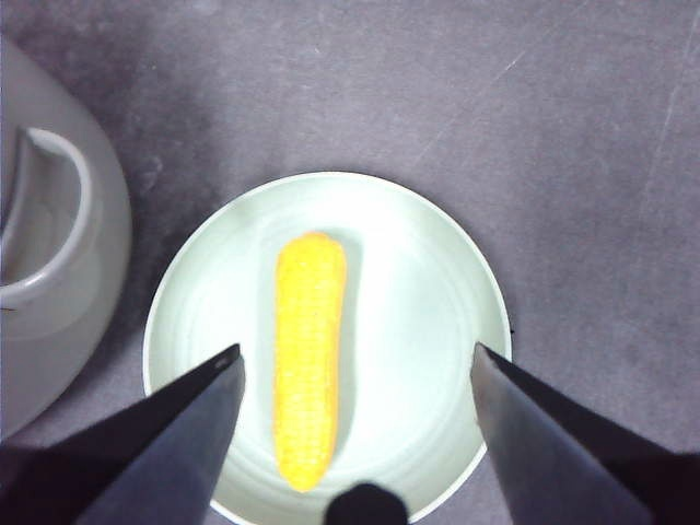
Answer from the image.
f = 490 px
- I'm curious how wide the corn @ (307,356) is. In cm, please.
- My estimate is 3.4 centimeters.
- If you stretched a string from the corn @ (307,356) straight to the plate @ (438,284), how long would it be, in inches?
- Estimated: 3.6 inches.
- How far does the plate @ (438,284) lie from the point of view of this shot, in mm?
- Somewhere near 296 millimeters.
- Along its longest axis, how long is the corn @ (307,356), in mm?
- I'd say 135 millimeters.
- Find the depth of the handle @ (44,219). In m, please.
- Looks like 0.200 meters.
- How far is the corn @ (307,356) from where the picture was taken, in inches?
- 10.1 inches from the camera.
